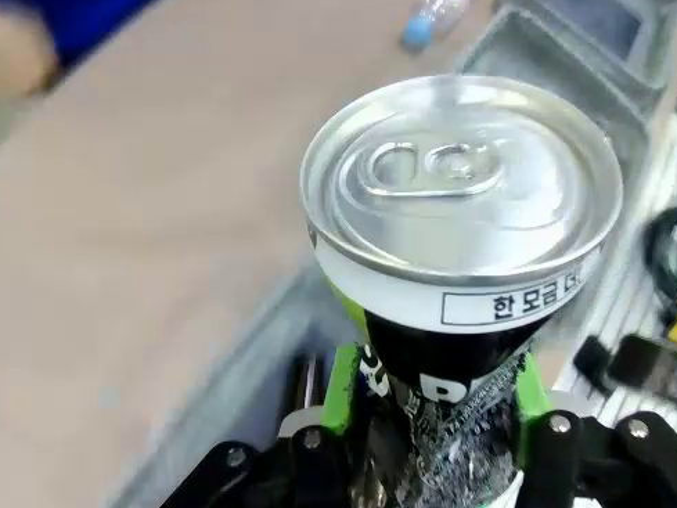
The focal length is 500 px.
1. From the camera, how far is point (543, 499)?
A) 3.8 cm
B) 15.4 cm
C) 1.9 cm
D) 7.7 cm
D
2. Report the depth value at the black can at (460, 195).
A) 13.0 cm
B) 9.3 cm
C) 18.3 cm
B
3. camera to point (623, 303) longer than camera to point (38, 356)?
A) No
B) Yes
B
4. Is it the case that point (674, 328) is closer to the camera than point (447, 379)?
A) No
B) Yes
A
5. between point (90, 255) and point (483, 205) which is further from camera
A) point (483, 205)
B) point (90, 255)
B
